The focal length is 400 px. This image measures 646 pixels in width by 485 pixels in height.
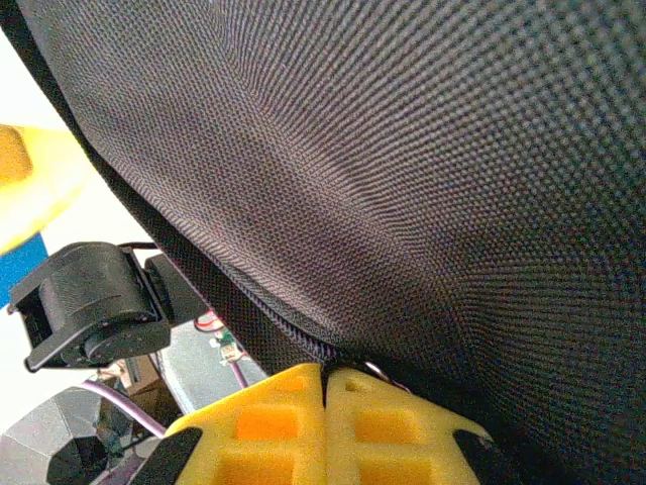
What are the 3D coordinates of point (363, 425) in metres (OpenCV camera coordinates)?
(0.008, 0.032, 0.070)

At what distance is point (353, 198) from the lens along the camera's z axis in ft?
0.22

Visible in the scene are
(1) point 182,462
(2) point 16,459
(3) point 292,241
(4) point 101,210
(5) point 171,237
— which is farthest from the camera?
(2) point 16,459

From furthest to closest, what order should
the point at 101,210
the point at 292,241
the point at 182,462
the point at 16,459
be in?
1. the point at 16,459
2. the point at 101,210
3. the point at 292,241
4. the point at 182,462

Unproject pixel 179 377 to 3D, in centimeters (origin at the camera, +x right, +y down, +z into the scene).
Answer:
(-26.1, 24.8, 72.7)

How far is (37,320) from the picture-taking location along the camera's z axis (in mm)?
267

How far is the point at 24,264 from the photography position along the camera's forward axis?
52.5cm

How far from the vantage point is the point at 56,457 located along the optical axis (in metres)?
2.09

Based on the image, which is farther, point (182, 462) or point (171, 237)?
point (171, 237)

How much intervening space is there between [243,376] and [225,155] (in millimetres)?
394

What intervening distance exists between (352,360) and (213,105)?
0.06 m

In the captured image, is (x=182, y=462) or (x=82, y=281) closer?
(x=182, y=462)

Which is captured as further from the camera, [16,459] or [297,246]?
[16,459]

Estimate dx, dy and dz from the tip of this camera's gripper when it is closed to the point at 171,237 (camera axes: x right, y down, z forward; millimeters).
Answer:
(-44, -35, 19)

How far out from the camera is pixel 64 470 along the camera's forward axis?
2.08 m

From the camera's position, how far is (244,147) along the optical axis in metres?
0.07

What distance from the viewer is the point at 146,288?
12.00 inches

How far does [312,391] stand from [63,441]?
2.69 meters

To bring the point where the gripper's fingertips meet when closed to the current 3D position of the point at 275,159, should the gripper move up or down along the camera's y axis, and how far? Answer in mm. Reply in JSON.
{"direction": "up", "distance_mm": 49}

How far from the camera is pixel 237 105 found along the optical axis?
7.2 centimetres

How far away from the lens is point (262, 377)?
385mm

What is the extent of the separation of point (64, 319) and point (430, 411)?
26.7 centimetres

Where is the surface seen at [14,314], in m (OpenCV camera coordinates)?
(-0.211, 0.050, 0.271)

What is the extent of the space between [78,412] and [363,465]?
279.3 cm

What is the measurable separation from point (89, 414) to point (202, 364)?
7.467ft

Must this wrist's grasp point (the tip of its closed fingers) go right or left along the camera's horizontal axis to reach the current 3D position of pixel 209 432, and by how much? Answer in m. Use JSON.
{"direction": "left", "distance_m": 0.019}

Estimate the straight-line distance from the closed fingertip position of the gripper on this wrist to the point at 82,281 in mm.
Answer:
239
